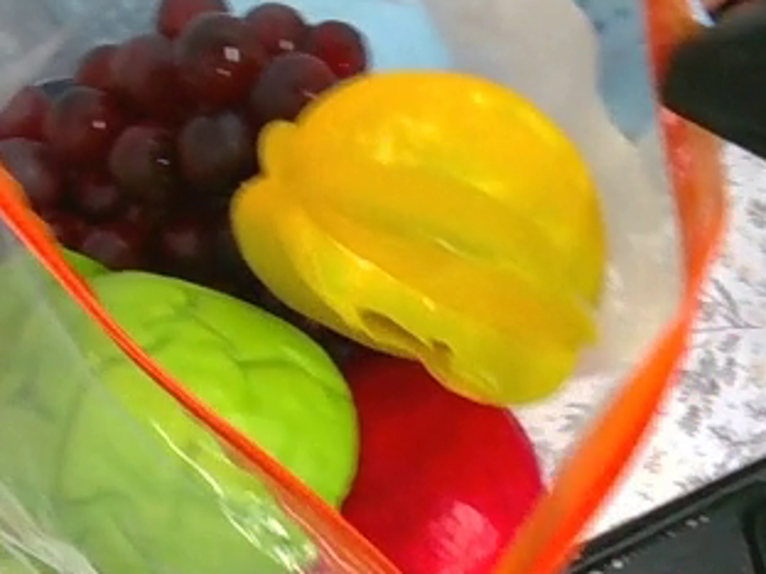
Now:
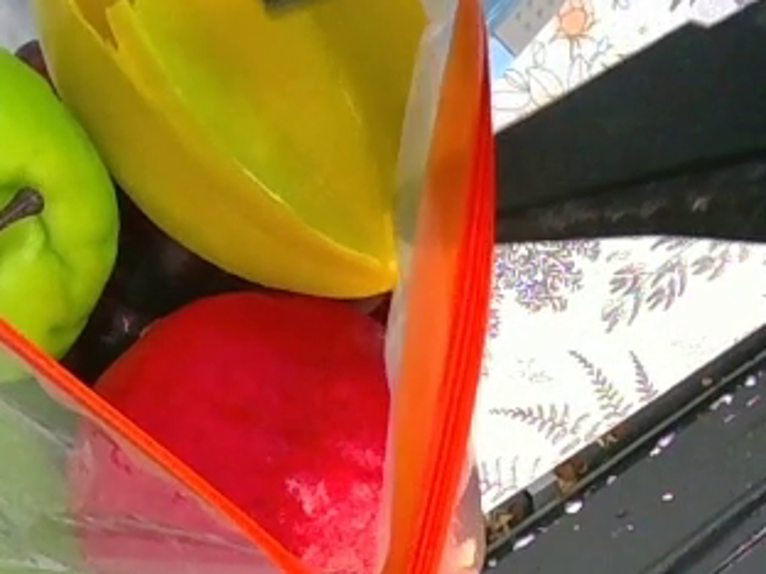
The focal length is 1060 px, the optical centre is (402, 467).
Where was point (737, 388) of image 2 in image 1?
[606, 568]
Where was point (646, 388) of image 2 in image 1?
hidden
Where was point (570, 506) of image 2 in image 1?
out of view
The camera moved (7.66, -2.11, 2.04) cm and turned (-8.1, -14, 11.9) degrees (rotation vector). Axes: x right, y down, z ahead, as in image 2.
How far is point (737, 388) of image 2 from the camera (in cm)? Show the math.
Match in image 1: (606, 568)
Lens distortion: small
Corrected for the turn = (606, 568) rotated by (8.1, 14, -11.9) degrees = (894, 344)
Parallax in x = 894 - 737 = 157 px
Pixels from centre = 894 - 402 = 492 px
Depth = (focal length * move right - pixels from centre * move ahead) / parallax = (1060 * 7.66 - 492 * 2.04) / 157 = (8119.6 - 1003.68) / 157 = 7115.92 / 157 = 45.3 cm
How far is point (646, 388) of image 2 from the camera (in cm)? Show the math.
Match in image 1: hidden, so can't triangulate
Depth ≈ 44.2 cm
